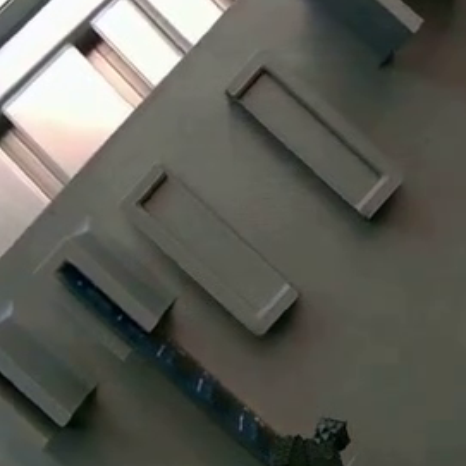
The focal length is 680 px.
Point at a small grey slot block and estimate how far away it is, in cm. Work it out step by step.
Position in the image: (267, 90)
Endpoints: (244, 69), (387, 198)
Apparent span = √((387 - 244)² + (198 - 69)²) = 193 px
Actual span ≈ 5.7 cm
Distance from the camera = focal length · actual span / apparent span = 680 · 5.7 / 193 = 20.1 cm
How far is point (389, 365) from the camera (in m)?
0.21
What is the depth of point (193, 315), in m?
0.21
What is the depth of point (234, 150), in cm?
21.2
